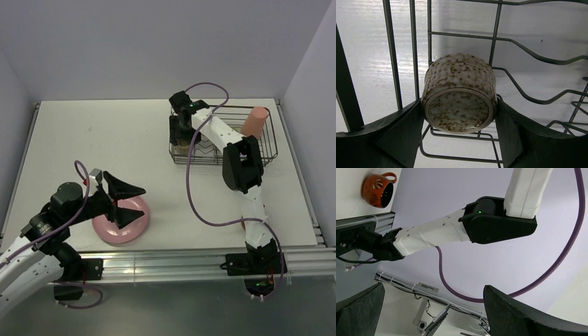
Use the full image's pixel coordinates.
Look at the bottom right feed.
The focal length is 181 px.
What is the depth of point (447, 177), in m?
0.697
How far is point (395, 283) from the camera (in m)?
0.856
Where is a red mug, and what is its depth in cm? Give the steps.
Position in the image: (378, 190)
Edges: (372, 206), (381, 174)
Size in the image = √((381 - 372)² + (206 - 174)²) = 33 px
Real size ≈ 8.4 cm
Depth = focal length × real size / size in the image = 181 × 8.4 / 33 = 46.1 cm
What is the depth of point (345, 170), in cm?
37.1
